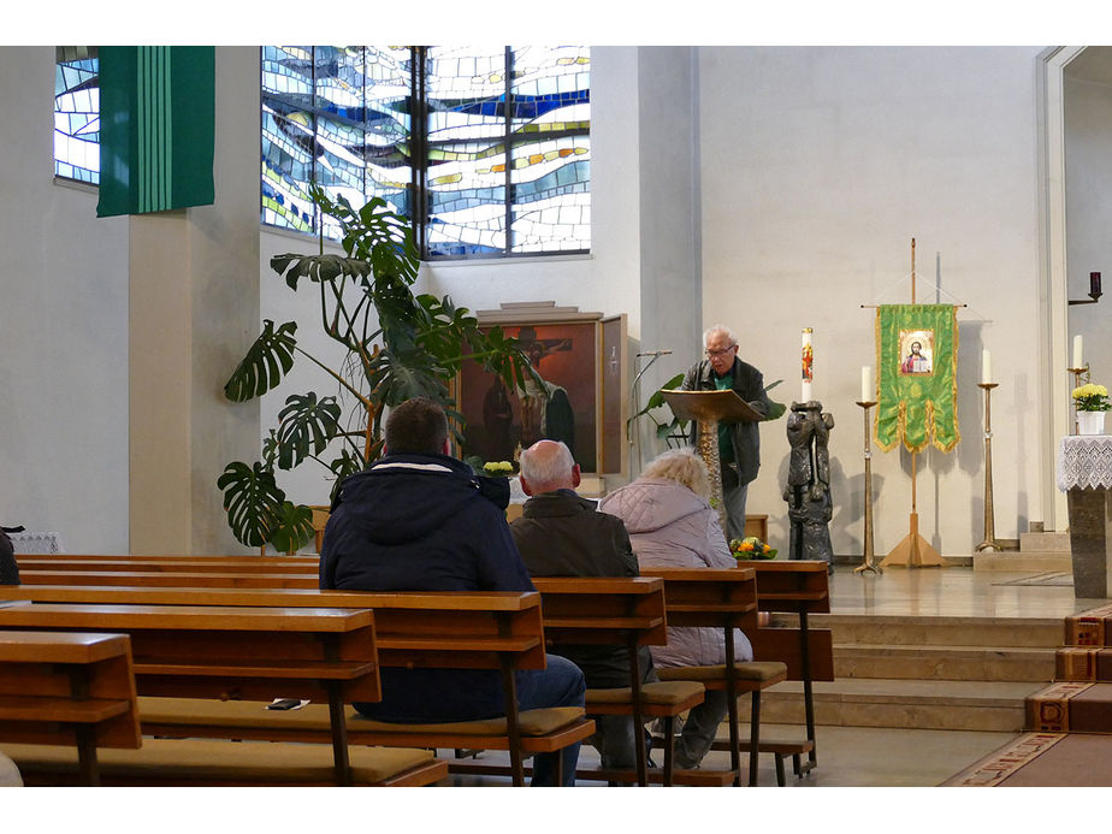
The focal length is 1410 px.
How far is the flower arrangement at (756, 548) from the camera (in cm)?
619.5
